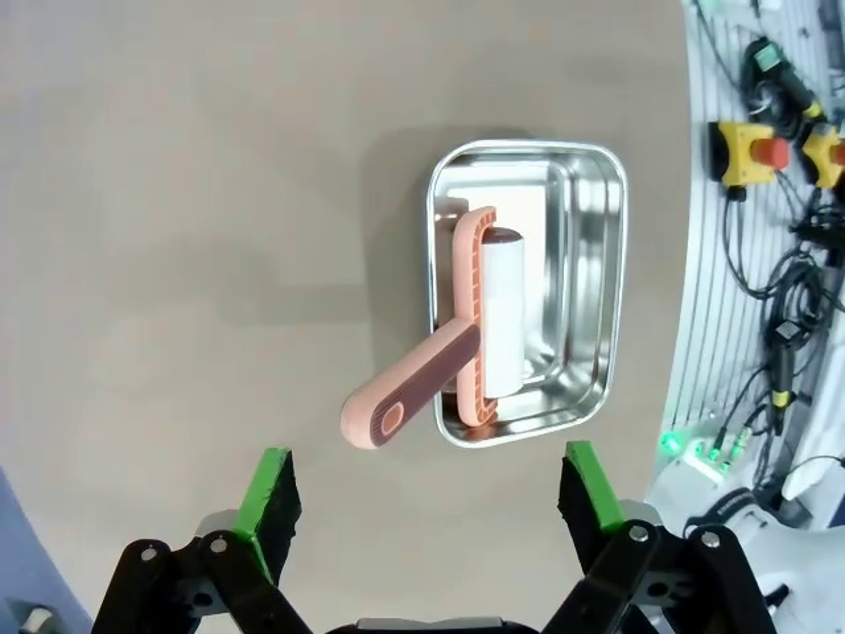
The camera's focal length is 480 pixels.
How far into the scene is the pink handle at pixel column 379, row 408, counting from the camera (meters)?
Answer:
0.186 m
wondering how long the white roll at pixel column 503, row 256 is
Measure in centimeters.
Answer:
10.5 cm
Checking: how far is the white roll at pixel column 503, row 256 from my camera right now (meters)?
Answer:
0.272 m
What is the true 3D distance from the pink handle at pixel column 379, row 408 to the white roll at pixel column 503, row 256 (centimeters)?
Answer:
12.9 cm
